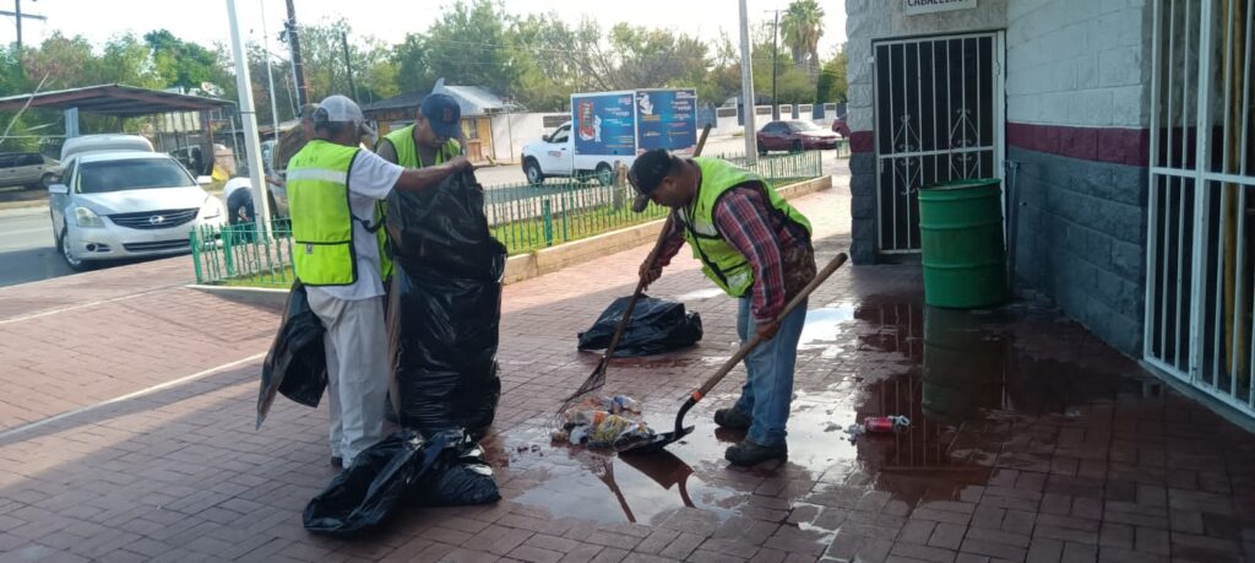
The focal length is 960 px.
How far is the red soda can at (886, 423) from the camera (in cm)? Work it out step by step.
Opposite edges: (862, 425), (910, 423)
Real span ≈ 24.0 cm
Span in pixels = √((910 - 862)² + (425 - 423)²) = 48 px
Depth = focal length × real span / span in pixels = 960 × 24.0 / 48 = 480.0 cm
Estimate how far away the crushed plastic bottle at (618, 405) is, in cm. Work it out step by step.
Opposite edges: (602, 403), (640, 405)
Real span ≈ 22.4 cm
Span in pixels = √((640 - 602)² + (405 - 403)²) = 38 px
Depth = focal length × real span / span in pixels = 960 × 22.4 / 38 = 565.9 cm
